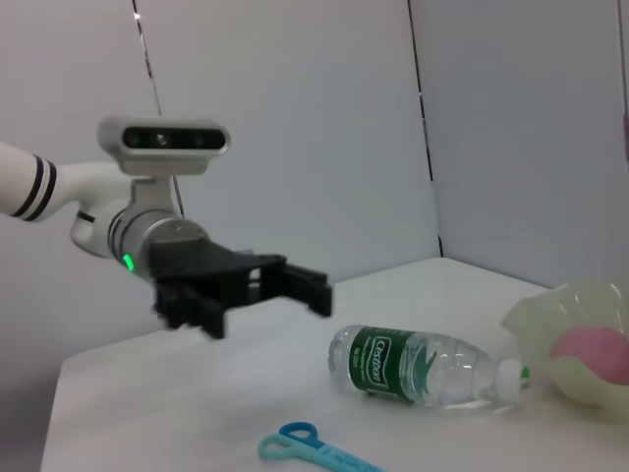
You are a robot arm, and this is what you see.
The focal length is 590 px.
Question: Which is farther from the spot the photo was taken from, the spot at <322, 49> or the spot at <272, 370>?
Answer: Probably the spot at <322, 49>.

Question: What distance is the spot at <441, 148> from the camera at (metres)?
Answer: Around 0.942 meters.

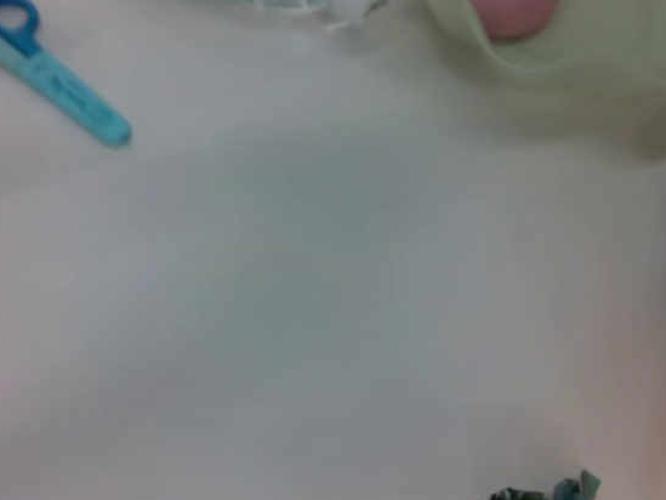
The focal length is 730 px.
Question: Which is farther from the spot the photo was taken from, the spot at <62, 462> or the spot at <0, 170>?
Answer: Probably the spot at <0, 170>.

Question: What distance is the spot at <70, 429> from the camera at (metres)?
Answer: Around 0.266 meters.

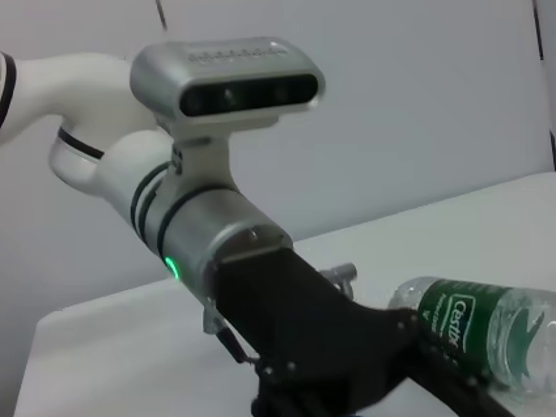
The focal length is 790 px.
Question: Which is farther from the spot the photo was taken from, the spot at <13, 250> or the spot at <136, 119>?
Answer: Probably the spot at <13, 250>.

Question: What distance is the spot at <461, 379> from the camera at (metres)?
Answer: Around 0.357 meters.

